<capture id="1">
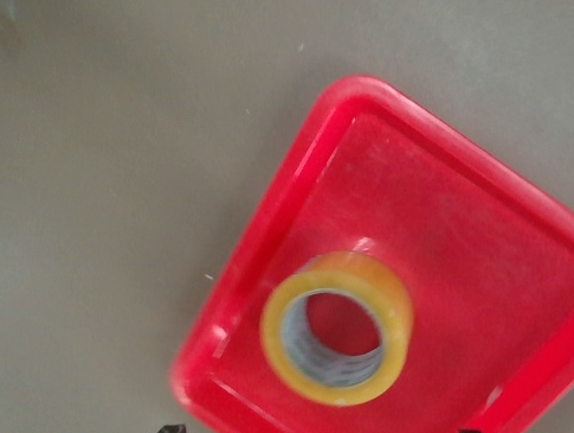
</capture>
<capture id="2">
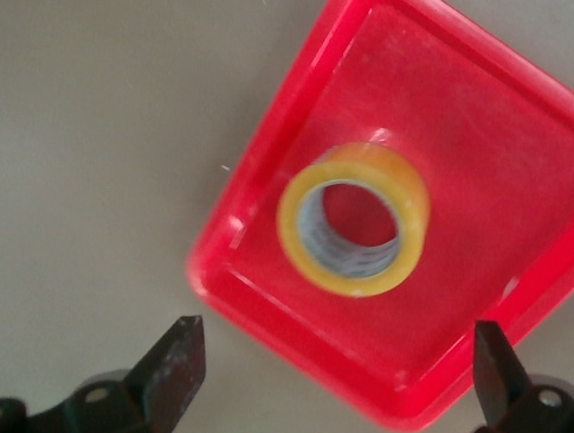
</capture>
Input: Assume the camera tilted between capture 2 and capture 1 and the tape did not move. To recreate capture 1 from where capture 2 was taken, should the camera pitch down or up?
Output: Up
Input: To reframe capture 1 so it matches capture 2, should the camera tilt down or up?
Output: Down
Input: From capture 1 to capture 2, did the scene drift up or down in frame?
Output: Up
